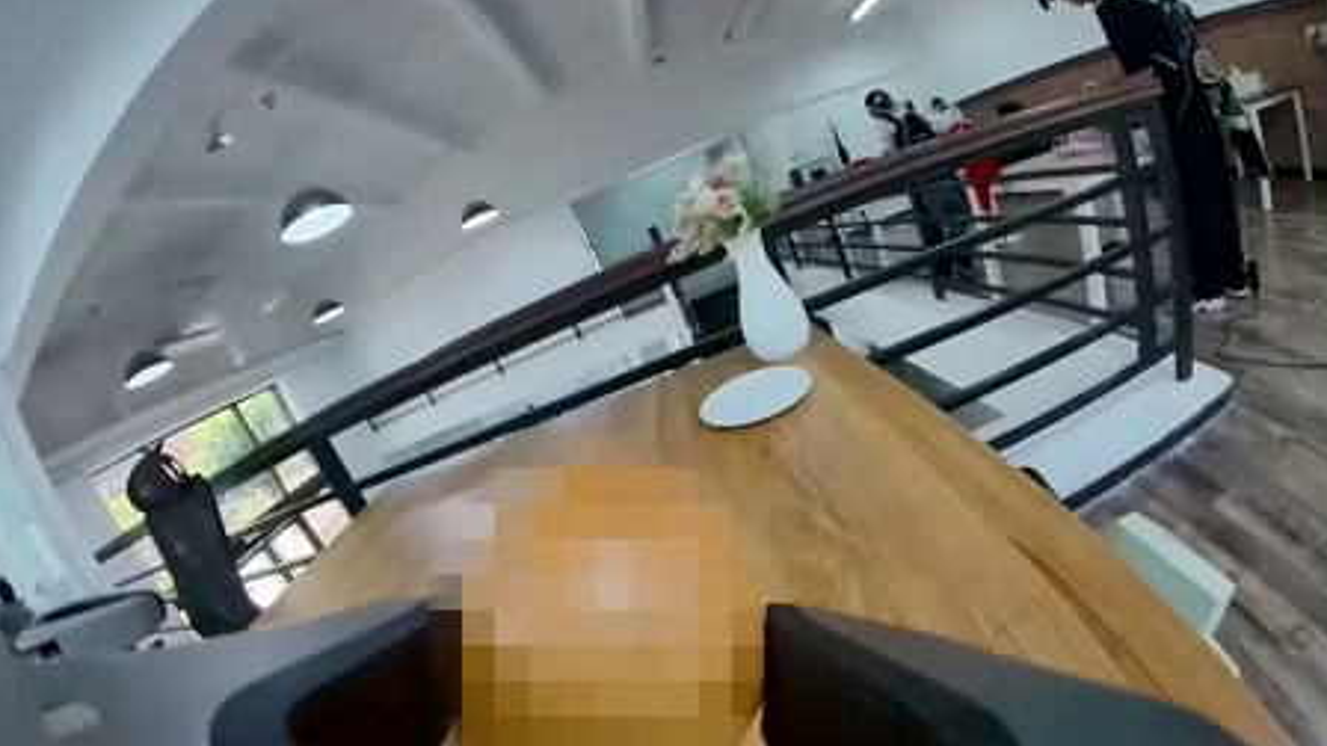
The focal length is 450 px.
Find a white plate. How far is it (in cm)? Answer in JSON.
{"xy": [753, 398], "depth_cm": 58.6}
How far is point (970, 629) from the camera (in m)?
0.195
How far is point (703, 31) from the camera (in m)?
4.939
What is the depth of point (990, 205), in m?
1.611
